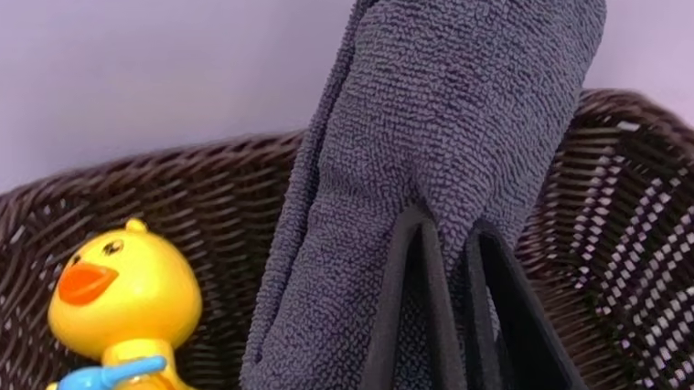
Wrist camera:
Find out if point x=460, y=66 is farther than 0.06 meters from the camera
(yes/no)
Yes.
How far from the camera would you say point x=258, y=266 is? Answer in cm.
28.2 centimeters.
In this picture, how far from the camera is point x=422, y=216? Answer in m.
0.119 meters.
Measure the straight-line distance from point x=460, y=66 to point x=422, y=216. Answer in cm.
3.2 centimeters.
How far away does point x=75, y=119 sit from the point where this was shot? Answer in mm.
250 millimeters.
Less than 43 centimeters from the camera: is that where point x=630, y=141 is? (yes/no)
Yes.
